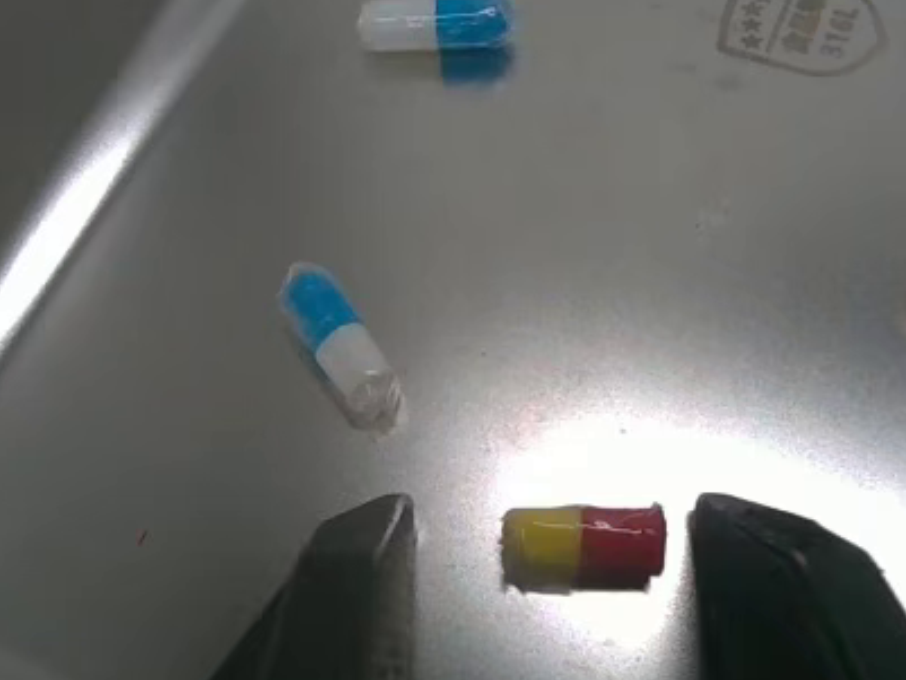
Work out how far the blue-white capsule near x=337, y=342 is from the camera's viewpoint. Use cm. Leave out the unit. 10.8
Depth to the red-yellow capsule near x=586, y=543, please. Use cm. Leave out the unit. 9.8
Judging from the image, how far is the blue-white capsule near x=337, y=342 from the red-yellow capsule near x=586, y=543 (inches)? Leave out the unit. 1.5
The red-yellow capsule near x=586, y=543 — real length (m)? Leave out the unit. 0.019
